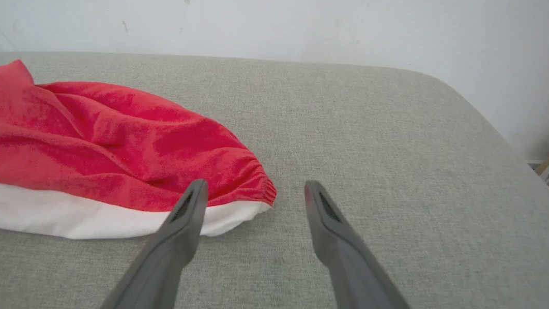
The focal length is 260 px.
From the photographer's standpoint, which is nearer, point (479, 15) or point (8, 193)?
point (8, 193)

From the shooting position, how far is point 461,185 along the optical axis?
0.772ft

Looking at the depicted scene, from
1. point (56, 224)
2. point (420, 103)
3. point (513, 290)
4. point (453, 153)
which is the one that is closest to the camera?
point (56, 224)

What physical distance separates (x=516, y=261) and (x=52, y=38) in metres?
0.742

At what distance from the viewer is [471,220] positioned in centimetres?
20.7

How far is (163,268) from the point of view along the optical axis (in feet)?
0.221

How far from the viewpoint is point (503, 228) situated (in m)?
0.205

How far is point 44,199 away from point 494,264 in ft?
1.011

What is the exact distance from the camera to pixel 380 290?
0.211 feet

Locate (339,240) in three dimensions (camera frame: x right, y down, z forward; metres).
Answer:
(0.020, 0.027, 0.080)

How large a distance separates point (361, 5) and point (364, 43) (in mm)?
71

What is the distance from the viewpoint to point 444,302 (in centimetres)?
16.1

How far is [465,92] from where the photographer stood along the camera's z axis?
591 millimetres

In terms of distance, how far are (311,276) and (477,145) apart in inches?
9.58

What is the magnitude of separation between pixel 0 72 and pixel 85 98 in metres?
0.068

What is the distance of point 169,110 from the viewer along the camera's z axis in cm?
17.4

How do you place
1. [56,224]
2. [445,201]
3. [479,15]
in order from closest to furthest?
[56,224] < [445,201] < [479,15]

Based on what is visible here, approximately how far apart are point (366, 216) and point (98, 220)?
184mm

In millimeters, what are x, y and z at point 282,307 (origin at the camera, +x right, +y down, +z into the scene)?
(4, 89, 147)

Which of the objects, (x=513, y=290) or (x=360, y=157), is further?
(x=360, y=157)

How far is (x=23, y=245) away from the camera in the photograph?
5.77 inches

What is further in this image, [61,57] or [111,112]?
[61,57]

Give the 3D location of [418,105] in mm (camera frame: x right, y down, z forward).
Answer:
(181, -61, 333)
